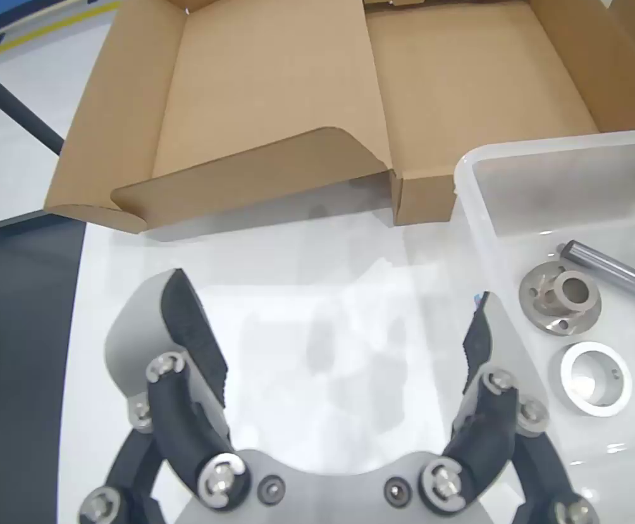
depth margin the spot at pixel x=180, y=493 over the spot at pixel x=217, y=450 = 13 centimetres
the polished metal rod near x=622, y=276 vs the spot at pixel x=486, y=393 nearer camera = the spot at pixel x=486, y=393
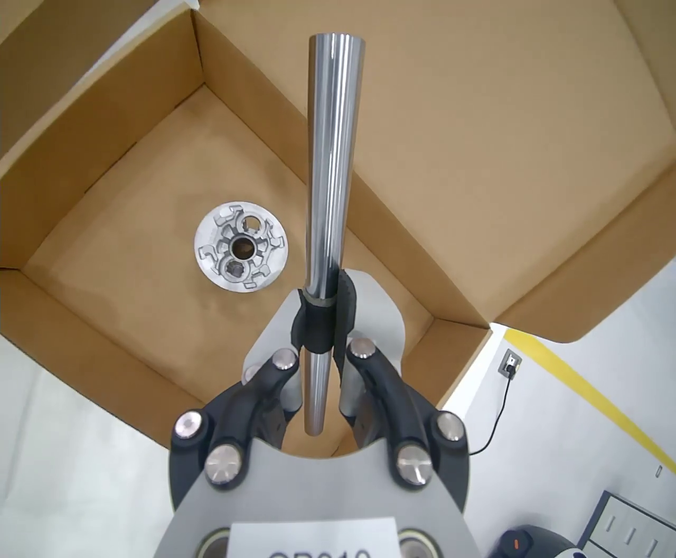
the hub near x=242, y=252 vs the spot at pixel x=148, y=538 nearer camera = the hub near x=242, y=252
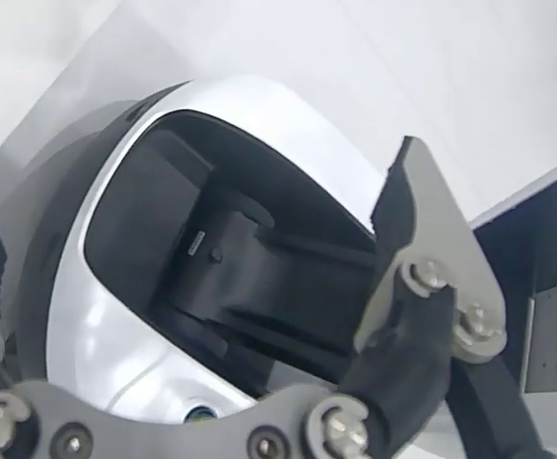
the spot at pixel x=247, y=106 vs the spot at pixel x=429, y=352 nearer camera = the spot at pixel x=429, y=352
